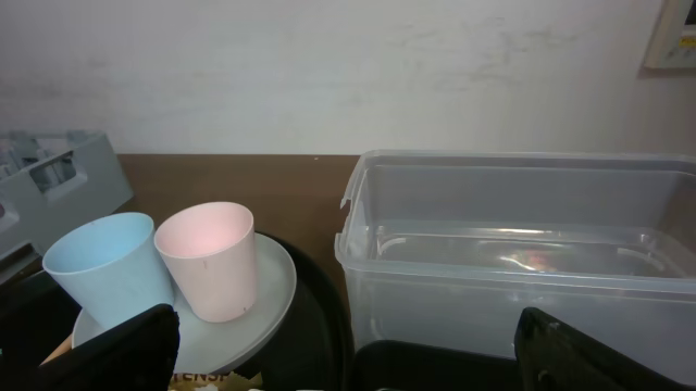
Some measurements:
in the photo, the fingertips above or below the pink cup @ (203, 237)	below
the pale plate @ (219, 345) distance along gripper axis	5.4 inches
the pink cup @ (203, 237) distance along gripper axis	6.9 inches
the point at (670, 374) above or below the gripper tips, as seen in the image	below
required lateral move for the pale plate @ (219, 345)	left
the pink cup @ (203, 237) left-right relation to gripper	left
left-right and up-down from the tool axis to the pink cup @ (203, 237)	left by 4.6 inches; down by 3.1 inches
